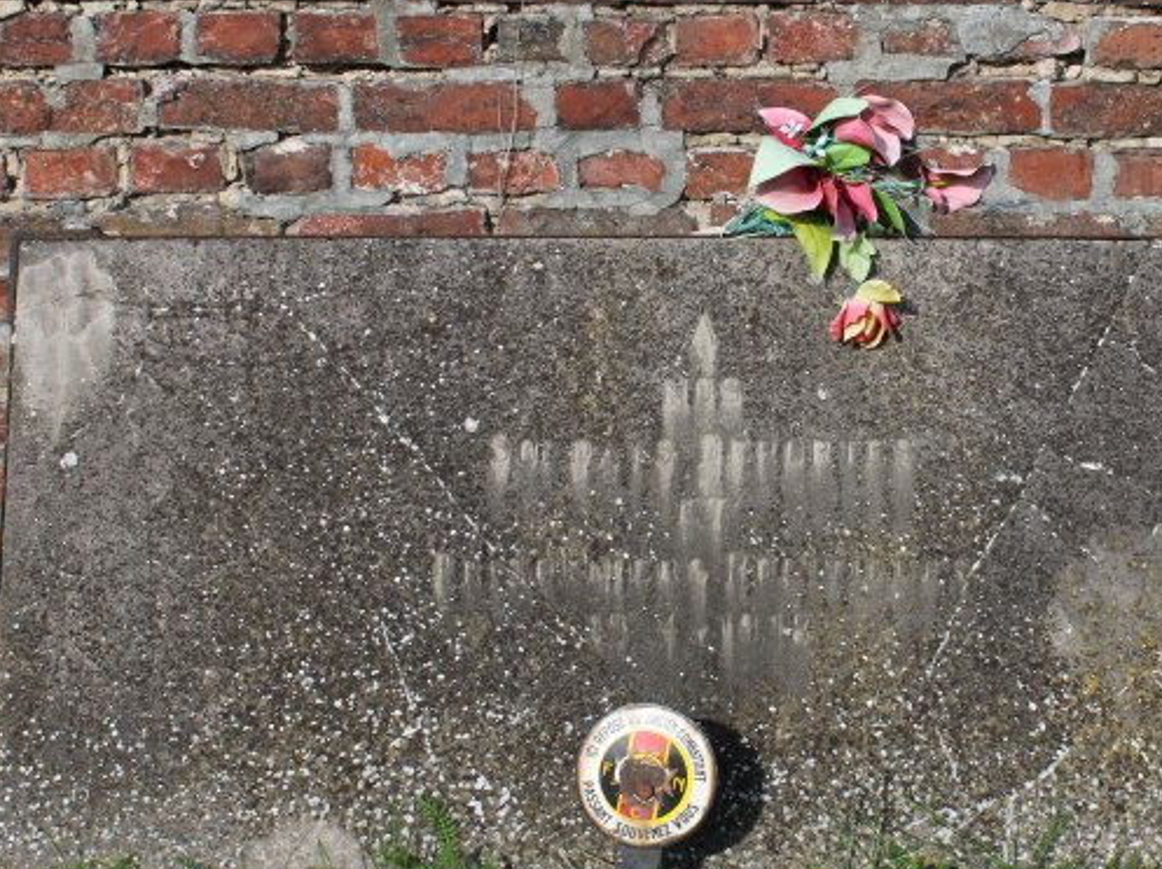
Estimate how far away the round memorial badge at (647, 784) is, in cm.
248.4
